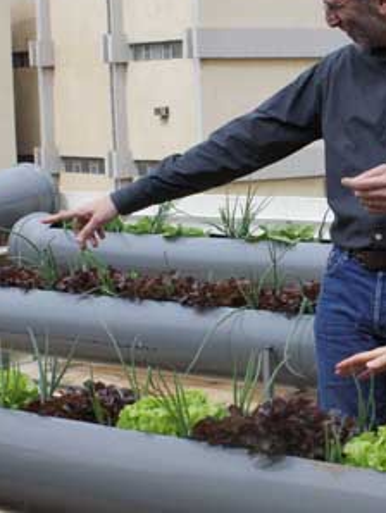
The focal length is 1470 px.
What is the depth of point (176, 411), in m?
2.971
